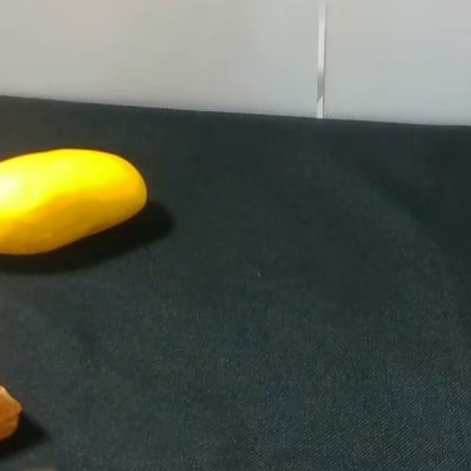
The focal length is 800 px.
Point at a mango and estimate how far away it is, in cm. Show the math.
Location: (40, 201)
Endpoints: (33, 153), (56, 247)
Span in pixels = sqrt((56 - 33)^2 + (247 - 153)^2) = 97 px
Physical span: about 5.6 cm
Depth = focal length * physical span / span in pixels = 800 * 5.6 / 97 = 46.2 cm
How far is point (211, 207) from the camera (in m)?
0.54
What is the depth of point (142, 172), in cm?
56.3
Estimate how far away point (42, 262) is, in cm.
48.9
